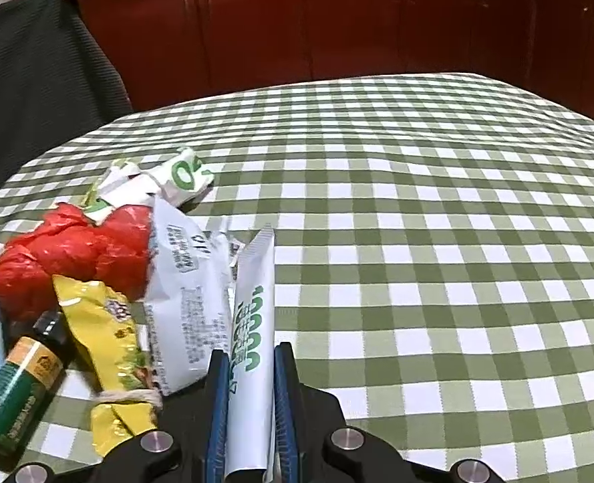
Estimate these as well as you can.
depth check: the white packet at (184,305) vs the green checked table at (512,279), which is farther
the green checked table
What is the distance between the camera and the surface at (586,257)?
~20.0 cm
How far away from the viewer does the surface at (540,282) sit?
~18.8 cm
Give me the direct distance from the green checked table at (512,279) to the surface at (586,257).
~6.3 cm
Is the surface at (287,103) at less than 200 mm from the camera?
no
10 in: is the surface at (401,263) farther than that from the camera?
no
